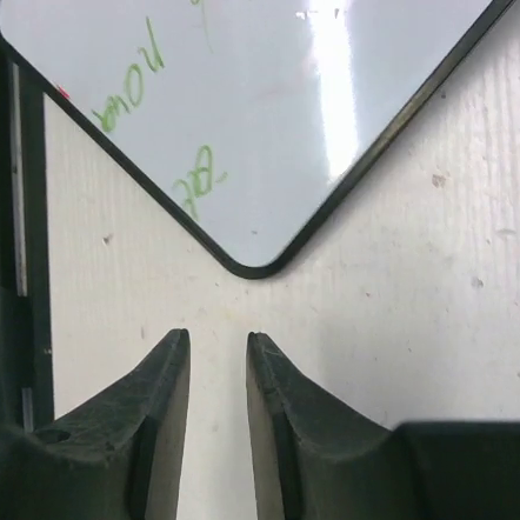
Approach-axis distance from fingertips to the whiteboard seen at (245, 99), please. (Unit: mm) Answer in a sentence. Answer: Ignoring sideways offset, the whiteboard seen at (245, 99) is ahead of the fingertips along the gripper's pointing direction by 130 mm.
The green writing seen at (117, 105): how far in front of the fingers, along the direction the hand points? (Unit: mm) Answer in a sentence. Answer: In the gripper's forward direction, the gap from the tips to the green writing seen at (117, 105) measures 151 mm.
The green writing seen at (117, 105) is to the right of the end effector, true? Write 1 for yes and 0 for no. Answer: 0
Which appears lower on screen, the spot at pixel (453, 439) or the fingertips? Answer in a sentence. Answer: In the picture, the spot at pixel (453, 439) appears lower than the fingertips.
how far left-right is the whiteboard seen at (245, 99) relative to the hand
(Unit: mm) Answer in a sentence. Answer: The lateral shift required before the jaws line up with the whiteboard seen at (245, 99) is 12 mm right.
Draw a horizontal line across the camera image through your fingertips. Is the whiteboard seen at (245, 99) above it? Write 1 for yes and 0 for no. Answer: 1.
